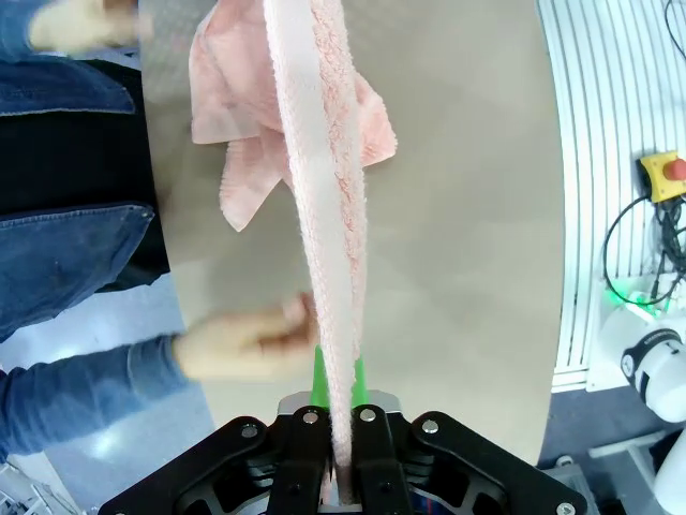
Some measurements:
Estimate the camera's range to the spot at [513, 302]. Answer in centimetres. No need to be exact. I'd say 52 centimetres.
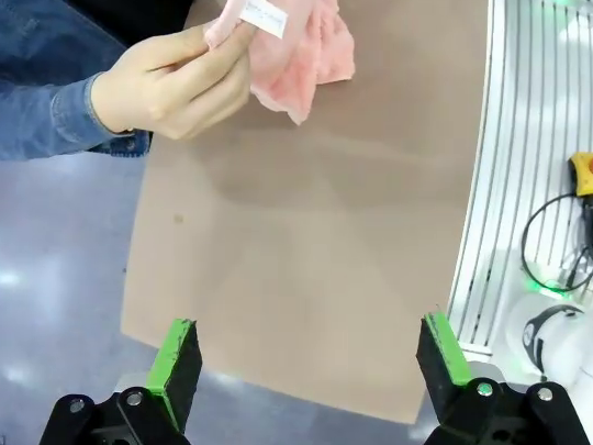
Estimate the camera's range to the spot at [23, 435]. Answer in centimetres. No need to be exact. I'd say 205 centimetres.
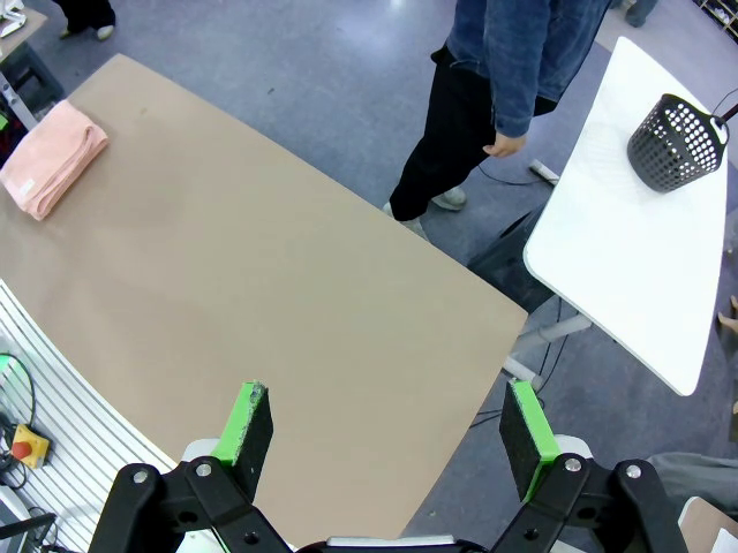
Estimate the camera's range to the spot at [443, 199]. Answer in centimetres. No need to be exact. I'd say 186 centimetres.
